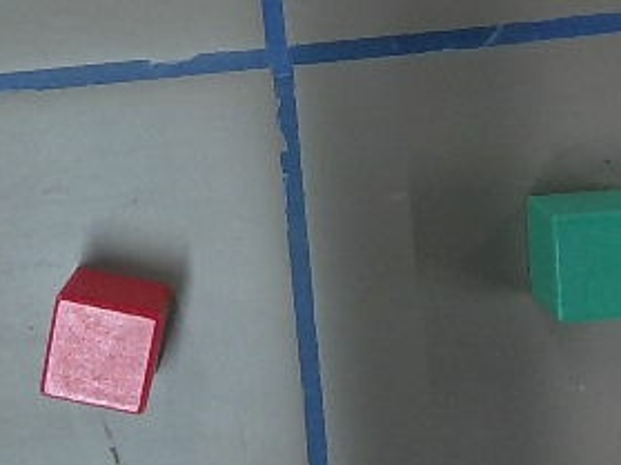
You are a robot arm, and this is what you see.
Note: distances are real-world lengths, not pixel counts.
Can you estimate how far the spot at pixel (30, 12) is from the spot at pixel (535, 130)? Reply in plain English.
Straight-line distance, the spot at pixel (535, 130) to the spot at pixel (30, 12): 25.1cm.
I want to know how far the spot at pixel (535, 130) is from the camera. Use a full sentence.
Relative to the camera, the spot at pixel (535, 130) sits at a depth of 50.6cm.
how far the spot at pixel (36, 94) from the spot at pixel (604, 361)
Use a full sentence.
The 3D distance between the spot at pixel (36, 94) and the spot at pixel (604, 361) comes to 31.0cm.
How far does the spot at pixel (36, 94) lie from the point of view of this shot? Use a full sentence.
The distance between the lens and the spot at pixel (36, 94) is 49.2cm.
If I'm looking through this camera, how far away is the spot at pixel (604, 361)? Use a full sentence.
The spot at pixel (604, 361) sits 53.3cm from the camera.
